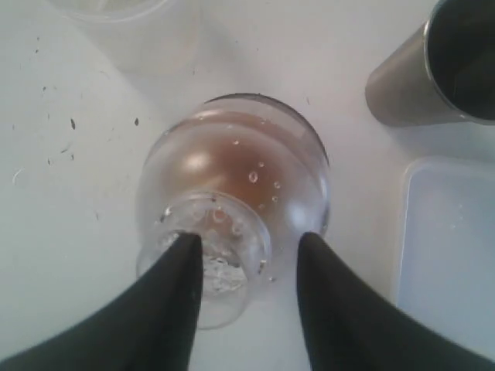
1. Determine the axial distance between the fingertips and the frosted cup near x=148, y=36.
164 millimeters
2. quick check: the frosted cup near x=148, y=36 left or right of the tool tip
Left
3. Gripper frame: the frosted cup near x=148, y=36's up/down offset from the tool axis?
67 millimeters up
